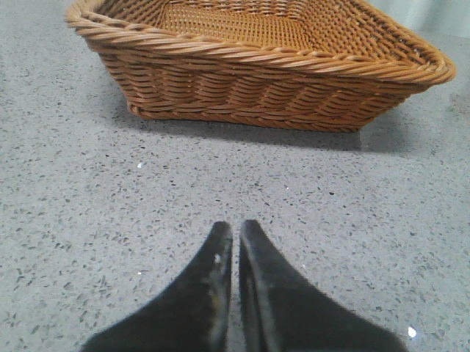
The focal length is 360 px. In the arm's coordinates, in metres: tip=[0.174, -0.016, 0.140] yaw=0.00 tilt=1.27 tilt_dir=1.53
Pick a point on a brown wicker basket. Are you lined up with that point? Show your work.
Brown wicker basket: at (325, 65)
Where the gripper would land if lowered vertically: (215, 324)
Gap right in the image ≈ 0.046 m
Gap up in the image ≈ 0.121 m
Image right, in the arm's axes = (cos(yaw), sin(yaw)) = (cos(0.00), sin(0.00)) = (1.000, 0.000)
Image up, in the arm's axes = (-sin(yaw), cos(yaw)) = (0.000, 1.000)
Move = gap right · image right + gap up · image up = 0.046 · (1.000, 0.000) + 0.121 · (0.000, 1.000) = (0.046, 0.121) m
Target = tip + move = (0.174, -0.016) + (0.046, 0.121) = (0.220, 0.105) m
Distance to move = √(0.046² + 0.121²) = 0.129 m
Lined up (within 0.02 m)? 0.129 ≥ 0.02, so no
